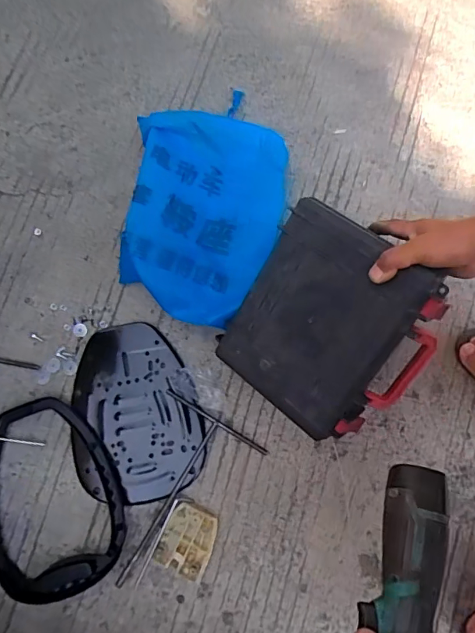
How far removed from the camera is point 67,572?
0.690 metres

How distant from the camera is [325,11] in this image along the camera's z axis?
0.886m

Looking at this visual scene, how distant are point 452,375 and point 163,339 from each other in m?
0.504

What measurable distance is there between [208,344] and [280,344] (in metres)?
0.201

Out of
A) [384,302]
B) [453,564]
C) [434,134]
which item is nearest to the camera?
[384,302]

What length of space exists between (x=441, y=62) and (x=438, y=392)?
638mm

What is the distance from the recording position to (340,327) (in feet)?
1.905

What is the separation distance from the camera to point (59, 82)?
865 millimetres

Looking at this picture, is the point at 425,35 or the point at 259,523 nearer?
the point at 259,523

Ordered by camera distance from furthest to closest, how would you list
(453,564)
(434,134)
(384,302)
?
(434,134) → (453,564) → (384,302)

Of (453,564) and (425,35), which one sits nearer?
(453,564)

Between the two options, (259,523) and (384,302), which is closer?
(384,302)

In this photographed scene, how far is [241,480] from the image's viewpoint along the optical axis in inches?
29.00

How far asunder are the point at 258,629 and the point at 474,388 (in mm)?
525

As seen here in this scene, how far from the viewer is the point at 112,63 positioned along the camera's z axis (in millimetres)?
878

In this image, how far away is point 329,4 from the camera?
0.889 meters

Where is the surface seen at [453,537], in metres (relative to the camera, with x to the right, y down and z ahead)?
(0.345, 0.353, 0.709)

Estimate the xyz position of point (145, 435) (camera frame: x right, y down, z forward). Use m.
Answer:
(-0.153, 0.198, 0.740)

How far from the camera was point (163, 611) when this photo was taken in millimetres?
703

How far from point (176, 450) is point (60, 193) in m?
0.513

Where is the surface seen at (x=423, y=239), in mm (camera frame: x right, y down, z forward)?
(215, -89, 515)

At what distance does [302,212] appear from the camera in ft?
1.935

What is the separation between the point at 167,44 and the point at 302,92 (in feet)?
0.943
